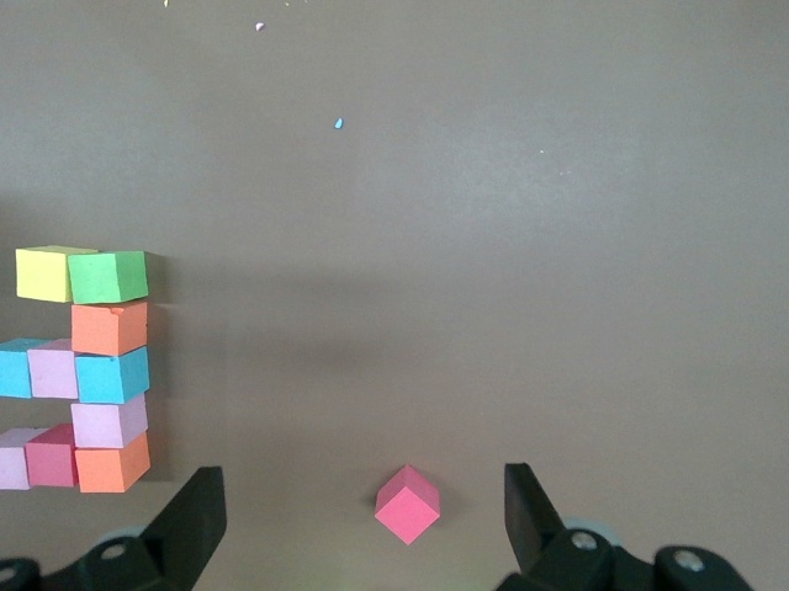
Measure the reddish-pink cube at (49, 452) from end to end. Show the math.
True size ≈ 7.2 cm
Edge pixels: (48, 430), (52, 485)
Apparent size = √((52 − 48)² + (485 − 430)²) = 55 px
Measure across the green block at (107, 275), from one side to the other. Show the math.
True size ≈ 5.9 cm
Edge pixels: (106, 252), (109, 301)
Apparent size = √((109 − 106)² + (301 − 252)²) = 49 px
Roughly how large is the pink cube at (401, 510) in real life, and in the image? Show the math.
True size ≈ 7.8 cm
Edge pixels: (386, 526), (429, 483)
Apparent size = √((429 − 386)² + (526 − 483)²) = 61 px
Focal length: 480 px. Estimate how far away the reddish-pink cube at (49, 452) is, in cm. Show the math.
Distance from the camera = focal length × true size ÷ apparent size = 480 × 7.2 ÷ 55 = 62.8 cm
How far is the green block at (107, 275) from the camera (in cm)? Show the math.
Distance from the camera = focal length × true size ÷ apparent size = 480 × 5.9 ÷ 49 = 57.8 cm
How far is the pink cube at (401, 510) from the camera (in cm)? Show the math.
Distance from the camera = focal length × true size ÷ apparent size = 480 × 7.8 ÷ 61 = 61.4 cm
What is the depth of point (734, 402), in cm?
61.3
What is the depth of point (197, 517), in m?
0.130
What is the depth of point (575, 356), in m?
0.615
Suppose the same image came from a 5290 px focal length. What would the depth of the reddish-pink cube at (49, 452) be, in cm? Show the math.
Distance from the camera = focal length × true size ÷ apparent size = 5290 × 7.2 ÷ 55 = 692.5 cm
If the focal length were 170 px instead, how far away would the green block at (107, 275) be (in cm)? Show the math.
Distance from the camera = focal length × true size ÷ apparent size = 170 × 5.9 ÷ 49 = 20.5 cm
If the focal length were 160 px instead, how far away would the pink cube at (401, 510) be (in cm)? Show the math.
Distance from the camera = focal length × true size ÷ apparent size = 160 × 7.8 ÷ 61 = 20.5 cm
